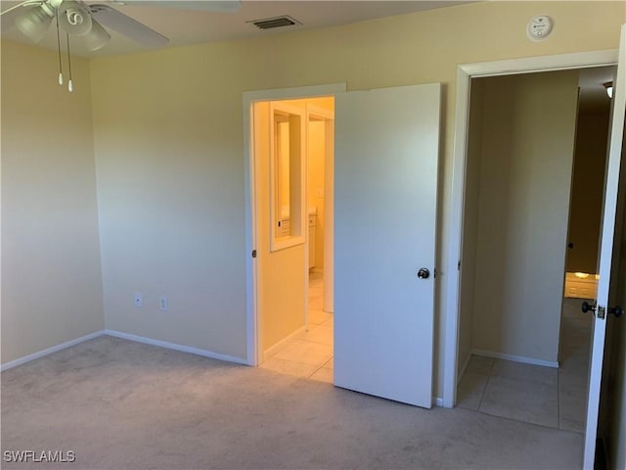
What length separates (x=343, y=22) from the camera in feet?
9.29

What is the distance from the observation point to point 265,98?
3174 mm

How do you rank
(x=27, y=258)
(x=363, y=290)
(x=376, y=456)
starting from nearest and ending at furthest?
1. (x=376, y=456)
2. (x=363, y=290)
3. (x=27, y=258)

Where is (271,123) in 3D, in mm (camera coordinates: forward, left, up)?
(3508, 316, 843)

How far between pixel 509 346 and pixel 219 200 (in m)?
2.54

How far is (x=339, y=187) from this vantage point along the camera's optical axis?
2.91 metres

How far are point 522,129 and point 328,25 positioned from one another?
167cm

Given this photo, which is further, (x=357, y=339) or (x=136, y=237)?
(x=136, y=237)

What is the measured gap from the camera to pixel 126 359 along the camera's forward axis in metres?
3.62

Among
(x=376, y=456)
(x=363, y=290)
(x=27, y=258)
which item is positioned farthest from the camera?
(x=27, y=258)

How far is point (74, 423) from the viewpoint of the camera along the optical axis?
270 centimetres

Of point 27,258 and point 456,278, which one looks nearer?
point 456,278

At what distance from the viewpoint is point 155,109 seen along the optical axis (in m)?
3.62

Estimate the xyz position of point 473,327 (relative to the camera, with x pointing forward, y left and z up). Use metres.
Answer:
(3.78, -1.32, -0.76)

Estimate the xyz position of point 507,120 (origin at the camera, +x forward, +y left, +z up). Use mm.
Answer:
(3508, -1474, 865)

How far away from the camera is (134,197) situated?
3.83m

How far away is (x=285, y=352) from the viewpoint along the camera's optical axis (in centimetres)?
380

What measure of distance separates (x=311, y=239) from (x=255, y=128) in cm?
372

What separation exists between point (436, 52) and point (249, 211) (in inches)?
63.5

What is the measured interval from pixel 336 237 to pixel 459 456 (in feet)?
4.64

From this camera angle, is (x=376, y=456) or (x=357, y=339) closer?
(x=376, y=456)

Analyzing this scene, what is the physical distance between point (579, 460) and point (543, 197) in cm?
185

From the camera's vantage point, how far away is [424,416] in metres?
2.77
